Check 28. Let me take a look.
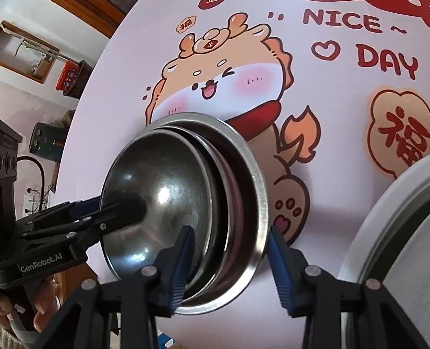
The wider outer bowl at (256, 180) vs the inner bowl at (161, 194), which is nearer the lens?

The wider outer bowl

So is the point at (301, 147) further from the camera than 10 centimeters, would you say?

Yep

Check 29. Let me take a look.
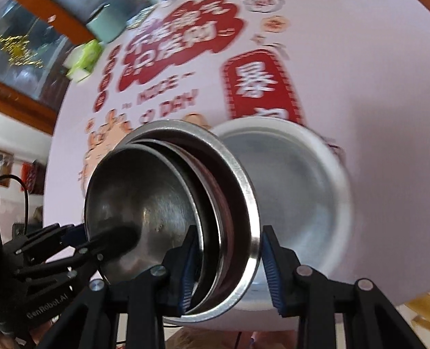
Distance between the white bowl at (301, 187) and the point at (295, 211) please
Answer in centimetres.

Around 2.7 centimeters

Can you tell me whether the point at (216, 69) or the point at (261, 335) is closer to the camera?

The point at (261, 335)

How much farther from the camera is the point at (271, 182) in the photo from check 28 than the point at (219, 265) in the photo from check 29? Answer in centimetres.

5.8 centimeters

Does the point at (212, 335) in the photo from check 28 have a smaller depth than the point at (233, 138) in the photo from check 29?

Yep

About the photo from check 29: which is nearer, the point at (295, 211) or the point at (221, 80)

The point at (295, 211)

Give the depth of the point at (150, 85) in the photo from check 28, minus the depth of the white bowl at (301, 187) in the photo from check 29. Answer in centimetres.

5.2 centimeters

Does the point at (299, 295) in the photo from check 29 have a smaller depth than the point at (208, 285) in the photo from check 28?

Yep

